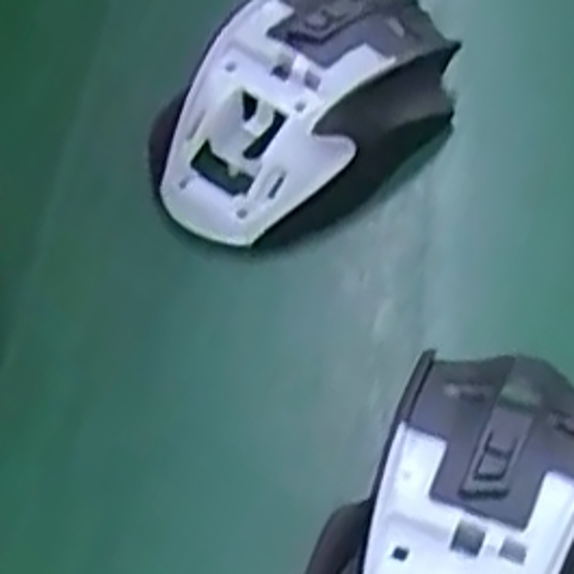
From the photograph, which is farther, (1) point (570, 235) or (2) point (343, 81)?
(1) point (570, 235)

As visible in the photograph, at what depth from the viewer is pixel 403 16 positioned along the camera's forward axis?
16.61 inches

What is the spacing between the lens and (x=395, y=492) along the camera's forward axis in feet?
1.00

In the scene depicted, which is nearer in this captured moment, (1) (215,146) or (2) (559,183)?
(1) (215,146)

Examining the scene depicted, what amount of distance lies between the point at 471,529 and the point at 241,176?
0.482ft

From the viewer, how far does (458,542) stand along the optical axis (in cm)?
30.1

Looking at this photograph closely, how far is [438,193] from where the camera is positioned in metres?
0.93

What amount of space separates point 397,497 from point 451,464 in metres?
0.02

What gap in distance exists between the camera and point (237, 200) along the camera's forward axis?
387 millimetres

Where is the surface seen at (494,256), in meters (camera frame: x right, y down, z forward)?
(0.157, -0.023, 0.920)

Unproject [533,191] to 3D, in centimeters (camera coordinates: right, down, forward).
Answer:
(17.4, -6.7, 85.4)

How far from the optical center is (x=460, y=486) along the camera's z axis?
30.2cm

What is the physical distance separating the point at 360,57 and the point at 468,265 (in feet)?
1.86

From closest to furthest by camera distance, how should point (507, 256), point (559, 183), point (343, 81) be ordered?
point (343, 81), point (559, 183), point (507, 256)

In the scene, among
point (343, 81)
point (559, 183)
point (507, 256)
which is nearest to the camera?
point (343, 81)

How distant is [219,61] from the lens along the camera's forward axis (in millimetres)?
394

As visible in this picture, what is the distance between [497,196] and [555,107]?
4.57 inches

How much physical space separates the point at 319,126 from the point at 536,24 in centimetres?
40.5

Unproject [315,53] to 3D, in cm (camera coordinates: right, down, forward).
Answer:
(0.9, -7.4, 38.8)

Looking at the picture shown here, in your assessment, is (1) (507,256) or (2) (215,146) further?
(1) (507,256)

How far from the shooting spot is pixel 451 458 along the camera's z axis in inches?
12.26

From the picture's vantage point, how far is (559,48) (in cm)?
73.9

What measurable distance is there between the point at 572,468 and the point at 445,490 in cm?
3.4
